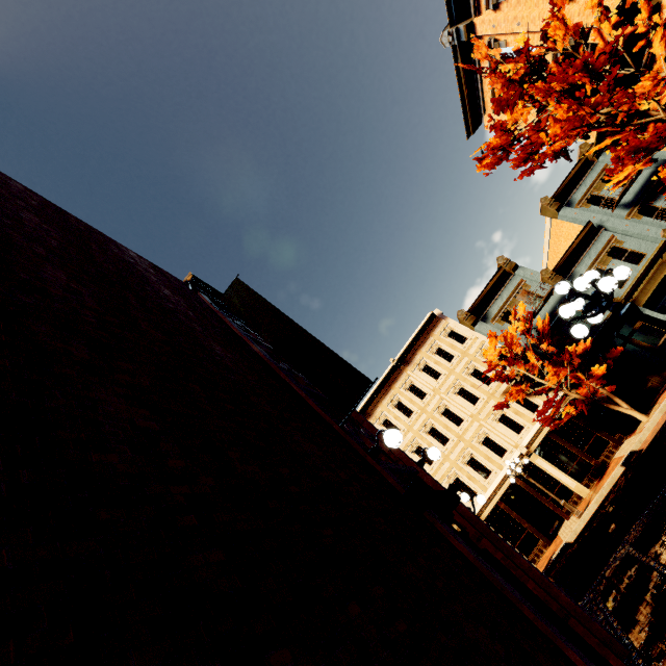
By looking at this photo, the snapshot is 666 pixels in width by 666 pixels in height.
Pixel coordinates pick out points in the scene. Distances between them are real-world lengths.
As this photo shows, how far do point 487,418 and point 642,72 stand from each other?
17.6 meters

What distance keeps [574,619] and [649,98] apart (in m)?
12.7

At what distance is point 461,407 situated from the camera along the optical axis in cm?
2247

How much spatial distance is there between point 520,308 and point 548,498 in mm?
10973

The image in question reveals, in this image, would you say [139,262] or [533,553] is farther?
[533,553]

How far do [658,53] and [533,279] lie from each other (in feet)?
47.4

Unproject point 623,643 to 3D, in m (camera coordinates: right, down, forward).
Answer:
(4.88, 5.21, 5.59)

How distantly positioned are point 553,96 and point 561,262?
14.5 m

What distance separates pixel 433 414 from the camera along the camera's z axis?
2331 centimetres

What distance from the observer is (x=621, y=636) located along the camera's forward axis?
5.79m

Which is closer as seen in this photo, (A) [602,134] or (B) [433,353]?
(A) [602,134]

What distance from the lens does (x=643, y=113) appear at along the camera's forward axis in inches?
398

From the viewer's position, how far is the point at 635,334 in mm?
19281

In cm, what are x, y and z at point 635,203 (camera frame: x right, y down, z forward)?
(1972, -845, 2172)

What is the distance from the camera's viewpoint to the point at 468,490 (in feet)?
67.7

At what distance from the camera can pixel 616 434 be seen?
1838cm

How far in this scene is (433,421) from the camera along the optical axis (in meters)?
23.1

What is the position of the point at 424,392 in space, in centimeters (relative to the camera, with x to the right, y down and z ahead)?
(662, 435, 2420)

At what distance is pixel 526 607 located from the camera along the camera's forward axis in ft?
12.7

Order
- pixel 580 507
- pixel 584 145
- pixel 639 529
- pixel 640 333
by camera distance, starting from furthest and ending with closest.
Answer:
pixel 584 145 > pixel 640 333 > pixel 580 507 > pixel 639 529

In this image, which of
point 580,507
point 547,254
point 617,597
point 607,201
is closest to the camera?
point 617,597

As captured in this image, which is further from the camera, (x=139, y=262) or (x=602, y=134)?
(x=602, y=134)

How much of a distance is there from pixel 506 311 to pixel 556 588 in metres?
20.1
